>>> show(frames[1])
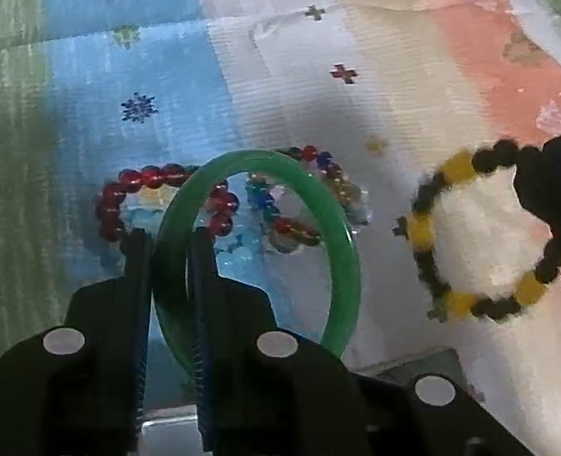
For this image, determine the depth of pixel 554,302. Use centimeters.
31.3 cm
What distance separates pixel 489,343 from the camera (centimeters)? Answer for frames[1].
28.7 cm
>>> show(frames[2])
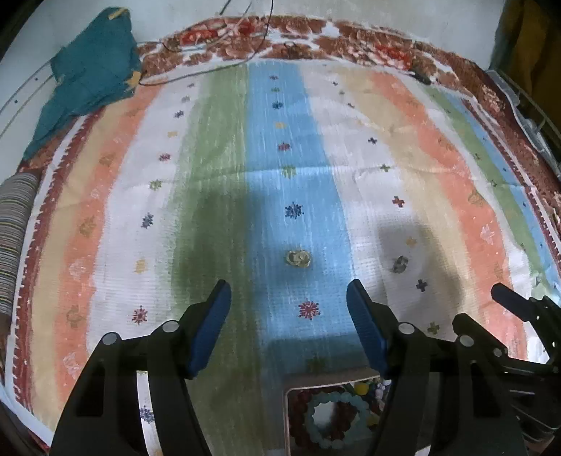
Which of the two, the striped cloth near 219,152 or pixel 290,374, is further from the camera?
the striped cloth near 219,152
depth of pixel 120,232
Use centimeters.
23.9 cm
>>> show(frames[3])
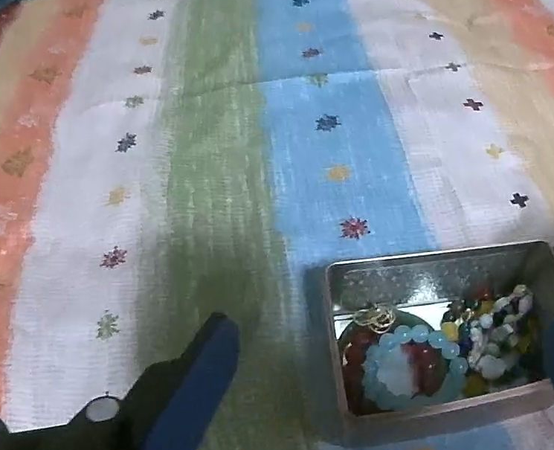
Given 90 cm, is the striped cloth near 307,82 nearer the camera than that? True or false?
true
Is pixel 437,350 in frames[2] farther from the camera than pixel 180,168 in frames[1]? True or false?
false
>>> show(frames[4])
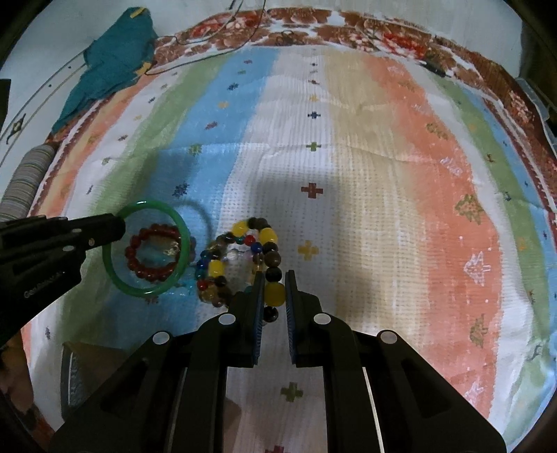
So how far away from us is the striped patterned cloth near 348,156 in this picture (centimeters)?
20.6 cm
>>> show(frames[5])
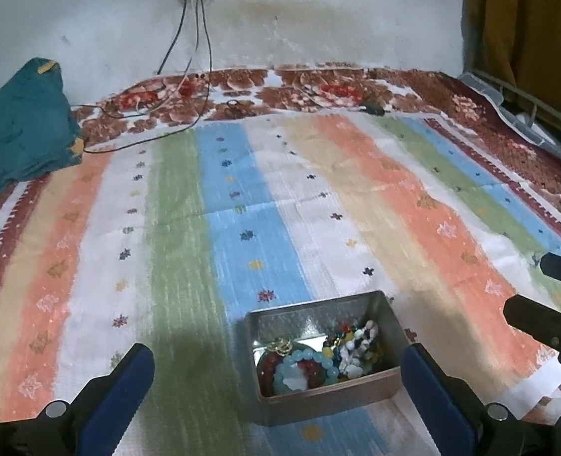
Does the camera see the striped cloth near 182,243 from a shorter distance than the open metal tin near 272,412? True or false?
false
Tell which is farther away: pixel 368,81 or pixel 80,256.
pixel 368,81
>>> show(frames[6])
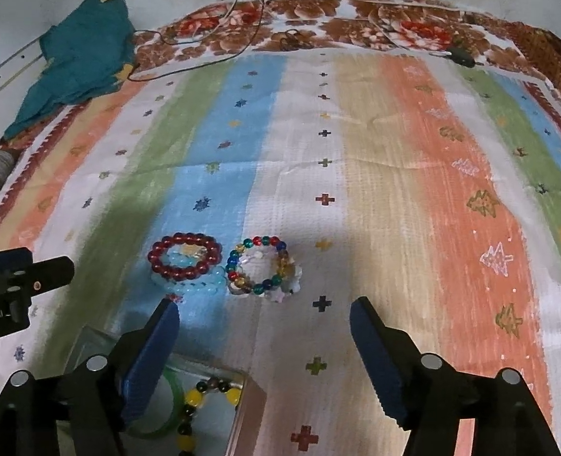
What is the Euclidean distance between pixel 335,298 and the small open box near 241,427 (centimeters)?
13.6 cm
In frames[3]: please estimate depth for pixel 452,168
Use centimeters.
35.7 cm
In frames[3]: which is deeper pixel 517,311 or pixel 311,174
pixel 311,174
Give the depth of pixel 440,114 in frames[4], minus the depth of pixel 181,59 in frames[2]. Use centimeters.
-22.4 cm
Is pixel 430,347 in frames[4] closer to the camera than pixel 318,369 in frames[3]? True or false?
true
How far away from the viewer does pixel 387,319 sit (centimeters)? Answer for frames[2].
7.9 cm
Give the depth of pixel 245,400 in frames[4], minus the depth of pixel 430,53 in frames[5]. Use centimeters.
-95.5 cm
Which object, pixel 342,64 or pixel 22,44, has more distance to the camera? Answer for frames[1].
pixel 342,64
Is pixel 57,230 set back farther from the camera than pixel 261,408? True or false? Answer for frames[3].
true
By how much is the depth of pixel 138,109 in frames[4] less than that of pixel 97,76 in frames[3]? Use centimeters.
14.0 cm
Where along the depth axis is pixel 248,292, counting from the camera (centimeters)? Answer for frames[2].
21.7 cm
